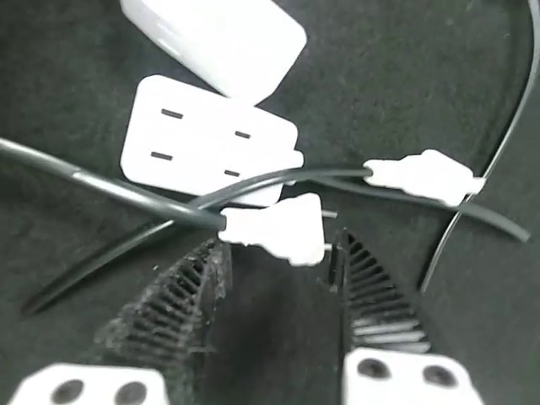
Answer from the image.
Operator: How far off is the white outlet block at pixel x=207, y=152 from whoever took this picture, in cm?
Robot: About 11.2 centimetres.
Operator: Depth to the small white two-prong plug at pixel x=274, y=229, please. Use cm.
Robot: Around 11.5 centimetres.
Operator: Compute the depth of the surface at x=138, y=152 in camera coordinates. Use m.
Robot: The surface at x=138, y=152 sits about 0.106 metres away.
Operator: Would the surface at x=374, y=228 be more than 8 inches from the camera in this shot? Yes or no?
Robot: no
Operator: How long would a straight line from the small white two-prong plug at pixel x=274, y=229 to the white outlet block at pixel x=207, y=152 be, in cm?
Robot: I'd say 3.0 centimetres.
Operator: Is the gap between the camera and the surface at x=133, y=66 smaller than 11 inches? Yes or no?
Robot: yes
